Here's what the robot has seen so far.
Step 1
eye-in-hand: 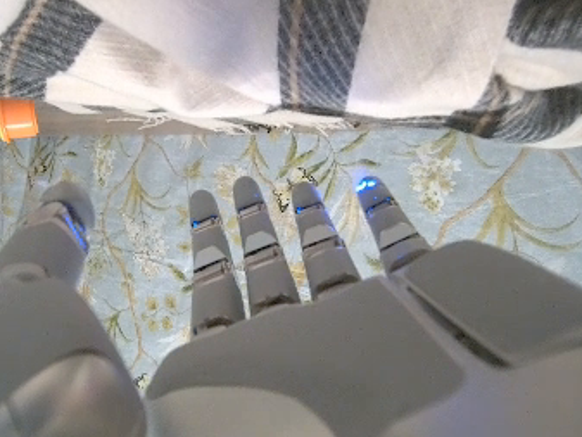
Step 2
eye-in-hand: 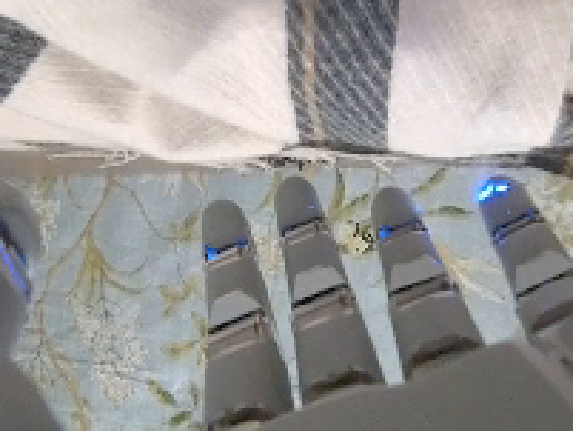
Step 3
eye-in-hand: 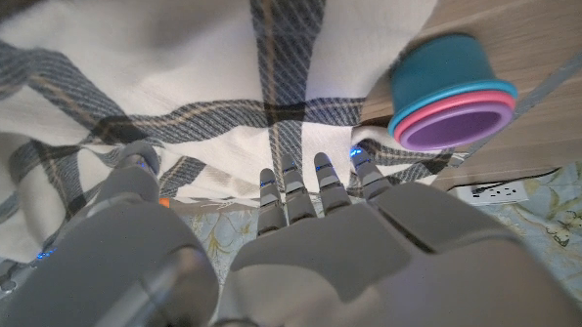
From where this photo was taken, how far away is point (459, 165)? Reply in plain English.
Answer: Maybe 42.7 cm.
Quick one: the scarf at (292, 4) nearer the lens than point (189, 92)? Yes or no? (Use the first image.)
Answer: Yes.
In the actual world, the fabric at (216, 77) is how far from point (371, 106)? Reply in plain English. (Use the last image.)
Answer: Somewhere around 15.1 cm.
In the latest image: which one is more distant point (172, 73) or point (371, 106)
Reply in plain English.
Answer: That would be point (371, 106).
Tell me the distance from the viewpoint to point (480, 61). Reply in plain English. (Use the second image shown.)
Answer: About 21.8 cm from the camera.
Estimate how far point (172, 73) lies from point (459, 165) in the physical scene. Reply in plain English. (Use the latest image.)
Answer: 48.9 cm
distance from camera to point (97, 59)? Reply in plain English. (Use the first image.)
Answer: Approximately 19.6 cm.
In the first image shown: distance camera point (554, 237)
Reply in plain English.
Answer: 61.8 cm, roughly.
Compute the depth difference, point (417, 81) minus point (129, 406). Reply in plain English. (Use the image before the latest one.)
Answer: That's about -61.7 cm.
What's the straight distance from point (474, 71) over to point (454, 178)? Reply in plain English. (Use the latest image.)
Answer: Best guess: 45.7 cm.
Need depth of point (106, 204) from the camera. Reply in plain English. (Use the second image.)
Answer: 87.2 cm from the camera.
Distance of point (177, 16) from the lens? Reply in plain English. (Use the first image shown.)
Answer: It's roughly 15.4 cm from the lens.
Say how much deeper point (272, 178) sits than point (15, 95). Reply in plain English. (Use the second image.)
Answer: Approximately 52.1 cm.
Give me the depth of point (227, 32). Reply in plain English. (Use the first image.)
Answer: Approximately 17.3 cm.
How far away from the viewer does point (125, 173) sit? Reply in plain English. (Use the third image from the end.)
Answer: Looks like 81.3 cm.
